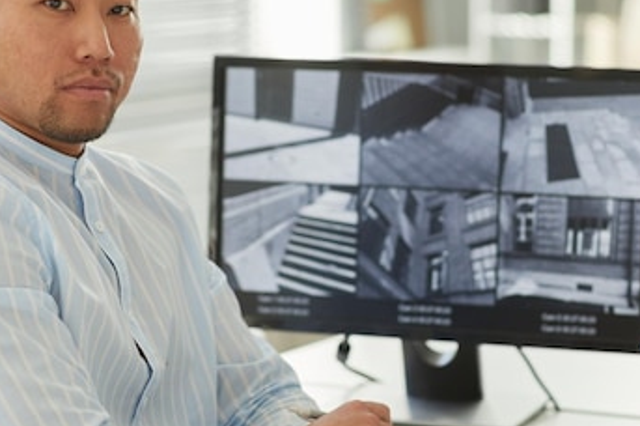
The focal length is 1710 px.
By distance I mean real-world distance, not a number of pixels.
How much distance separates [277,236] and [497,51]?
4.00 m

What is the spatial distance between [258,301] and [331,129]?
0.88 ft

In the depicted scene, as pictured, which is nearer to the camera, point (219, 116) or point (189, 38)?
point (219, 116)

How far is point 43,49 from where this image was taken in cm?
188

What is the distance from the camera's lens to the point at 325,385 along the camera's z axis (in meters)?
2.55

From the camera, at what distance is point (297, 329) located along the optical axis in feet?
7.99

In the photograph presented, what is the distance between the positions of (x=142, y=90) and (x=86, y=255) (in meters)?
1.43

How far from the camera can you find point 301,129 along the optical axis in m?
2.41

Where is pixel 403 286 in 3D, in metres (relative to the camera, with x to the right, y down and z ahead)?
(0.12, 0.10, 2.39)

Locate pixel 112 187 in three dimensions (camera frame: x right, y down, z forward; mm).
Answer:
(-253, -31, 2087)

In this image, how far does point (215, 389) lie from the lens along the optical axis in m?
2.12

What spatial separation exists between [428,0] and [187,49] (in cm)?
313

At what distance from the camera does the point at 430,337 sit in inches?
93.7

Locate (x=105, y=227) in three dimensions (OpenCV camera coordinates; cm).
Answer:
(-25, 2, 199)

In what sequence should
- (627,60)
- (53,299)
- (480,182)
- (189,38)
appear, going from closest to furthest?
(53,299) → (480,182) → (189,38) → (627,60)

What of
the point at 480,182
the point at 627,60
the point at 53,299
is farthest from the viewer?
the point at 627,60

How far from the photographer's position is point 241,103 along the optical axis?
2.43m

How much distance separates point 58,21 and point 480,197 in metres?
0.72

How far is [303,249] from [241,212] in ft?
0.35

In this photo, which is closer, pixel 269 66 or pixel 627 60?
pixel 269 66

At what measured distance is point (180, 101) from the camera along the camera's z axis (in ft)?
11.2

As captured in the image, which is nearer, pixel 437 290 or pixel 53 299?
pixel 53 299

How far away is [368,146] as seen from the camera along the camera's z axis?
2.39m
